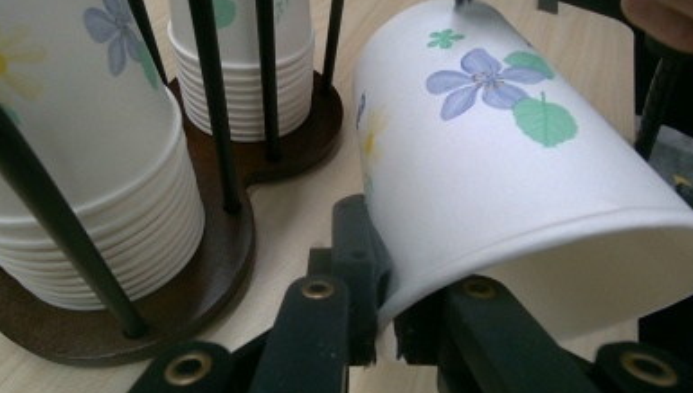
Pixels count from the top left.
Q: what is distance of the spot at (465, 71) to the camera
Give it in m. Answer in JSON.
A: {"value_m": 0.086}
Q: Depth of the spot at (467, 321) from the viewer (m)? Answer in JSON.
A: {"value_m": 0.061}
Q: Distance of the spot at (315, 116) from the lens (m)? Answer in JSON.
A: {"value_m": 0.230}
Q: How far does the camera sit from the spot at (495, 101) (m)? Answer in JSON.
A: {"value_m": 0.078}
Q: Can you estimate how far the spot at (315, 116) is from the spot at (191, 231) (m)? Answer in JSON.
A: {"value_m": 0.105}
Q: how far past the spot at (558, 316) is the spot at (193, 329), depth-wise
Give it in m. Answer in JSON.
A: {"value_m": 0.024}
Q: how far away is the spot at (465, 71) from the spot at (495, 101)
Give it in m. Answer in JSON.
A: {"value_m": 0.012}
